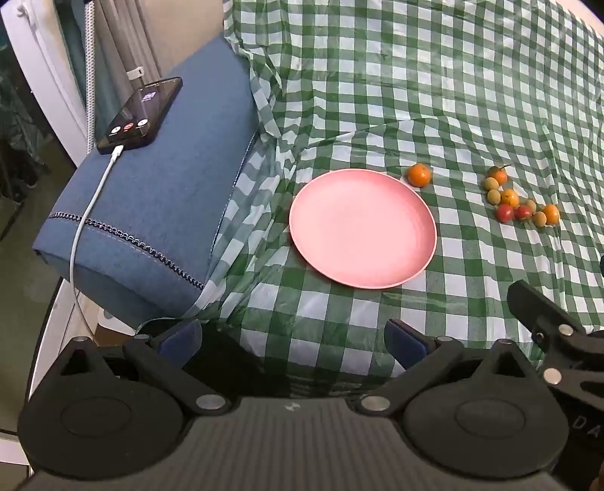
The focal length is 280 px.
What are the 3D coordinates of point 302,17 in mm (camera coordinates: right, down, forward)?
(17, -521, 464)

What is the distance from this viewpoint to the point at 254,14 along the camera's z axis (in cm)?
44.1

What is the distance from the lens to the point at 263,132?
0.437 m

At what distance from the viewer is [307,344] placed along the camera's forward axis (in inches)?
11.91

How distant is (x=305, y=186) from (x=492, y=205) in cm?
32.9

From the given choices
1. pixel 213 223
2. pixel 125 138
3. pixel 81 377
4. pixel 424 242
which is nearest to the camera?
pixel 81 377

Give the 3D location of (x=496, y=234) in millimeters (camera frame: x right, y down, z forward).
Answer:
(319, -27, 359)

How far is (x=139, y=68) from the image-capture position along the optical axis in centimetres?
55.6

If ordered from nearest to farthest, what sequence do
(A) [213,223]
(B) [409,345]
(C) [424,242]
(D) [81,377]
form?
(D) [81,377]
(B) [409,345]
(A) [213,223]
(C) [424,242]

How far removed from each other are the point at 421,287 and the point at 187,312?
0.903 feet

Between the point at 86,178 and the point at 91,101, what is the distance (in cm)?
47.6

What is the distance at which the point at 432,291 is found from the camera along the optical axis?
1.057 feet

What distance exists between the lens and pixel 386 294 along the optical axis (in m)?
0.322

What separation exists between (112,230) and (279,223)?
0.216m

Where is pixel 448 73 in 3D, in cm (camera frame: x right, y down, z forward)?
(36.2, -41.9, 48.6)

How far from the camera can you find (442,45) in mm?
456

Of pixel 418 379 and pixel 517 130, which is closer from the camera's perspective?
pixel 418 379

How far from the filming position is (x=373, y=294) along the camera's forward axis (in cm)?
32.1

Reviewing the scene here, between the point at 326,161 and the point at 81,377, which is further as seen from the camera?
the point at 326,161

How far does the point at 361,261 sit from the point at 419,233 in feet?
0.317

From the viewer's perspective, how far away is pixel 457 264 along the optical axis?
33.9cm

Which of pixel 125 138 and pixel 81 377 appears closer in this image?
pixel 81 377

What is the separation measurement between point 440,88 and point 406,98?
0.099m
